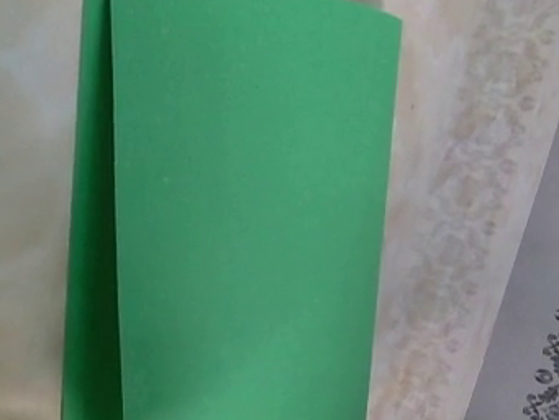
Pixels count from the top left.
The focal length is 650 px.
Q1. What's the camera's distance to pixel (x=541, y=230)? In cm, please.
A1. 62.5 cm

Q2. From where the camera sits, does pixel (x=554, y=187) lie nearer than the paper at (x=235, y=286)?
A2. No

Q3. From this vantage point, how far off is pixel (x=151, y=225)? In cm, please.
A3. 9.2 cm

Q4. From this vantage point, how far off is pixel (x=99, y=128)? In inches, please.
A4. 3.3 in

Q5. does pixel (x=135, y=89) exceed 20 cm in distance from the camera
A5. No

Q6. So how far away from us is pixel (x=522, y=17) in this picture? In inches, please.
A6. 11.9 in

